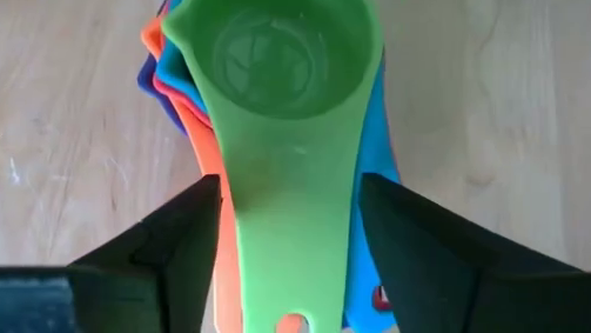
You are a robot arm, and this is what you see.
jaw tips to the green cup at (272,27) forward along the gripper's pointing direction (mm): 44
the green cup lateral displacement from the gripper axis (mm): 4 left
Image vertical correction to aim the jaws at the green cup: up
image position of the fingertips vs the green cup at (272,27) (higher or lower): lower
